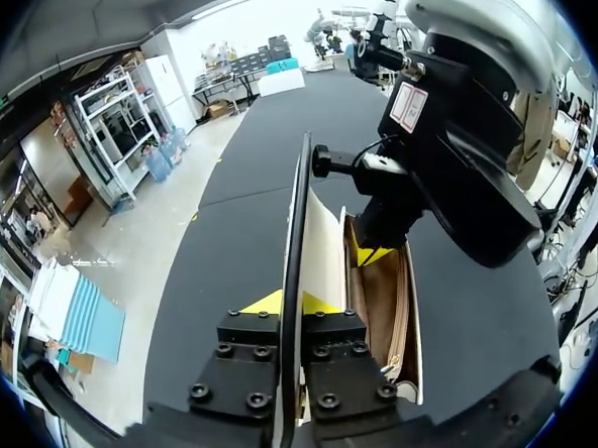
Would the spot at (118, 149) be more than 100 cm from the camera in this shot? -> yep
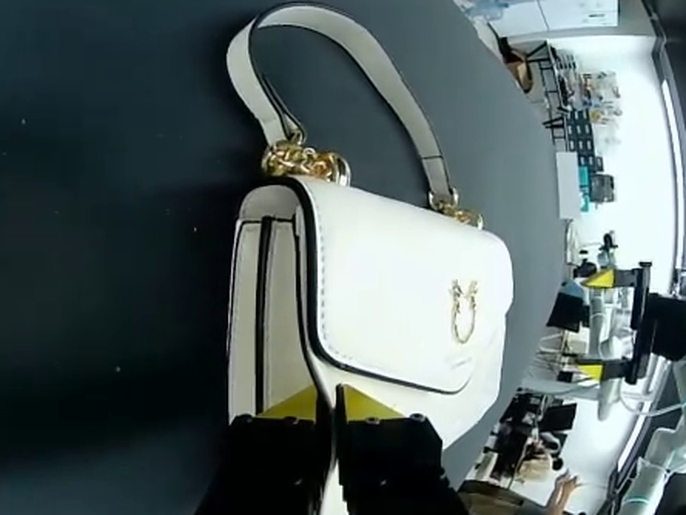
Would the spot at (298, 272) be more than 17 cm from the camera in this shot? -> nope
